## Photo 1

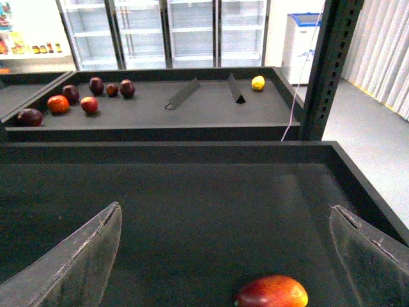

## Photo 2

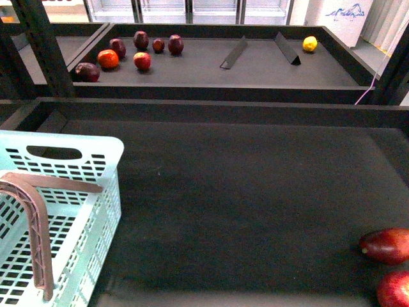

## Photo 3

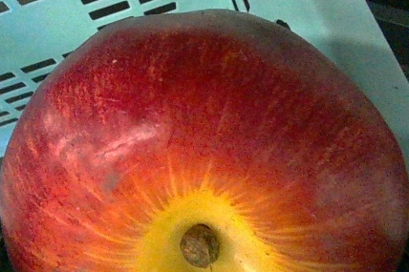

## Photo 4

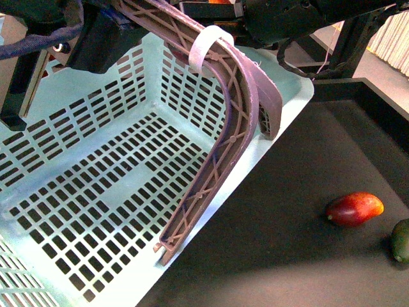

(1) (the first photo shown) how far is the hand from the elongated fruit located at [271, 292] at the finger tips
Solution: 391 mm
